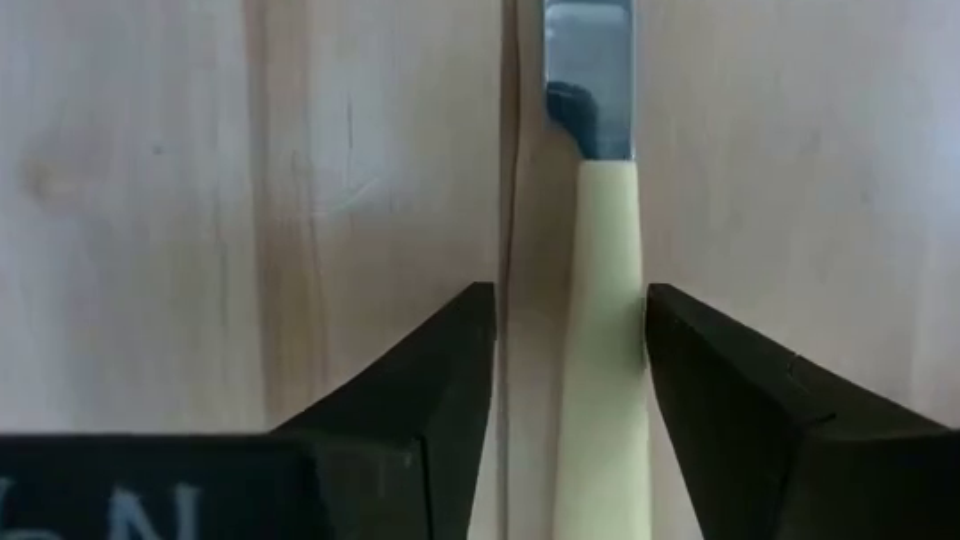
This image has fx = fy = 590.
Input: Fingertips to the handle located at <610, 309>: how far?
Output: 5 millimetres, roughly.
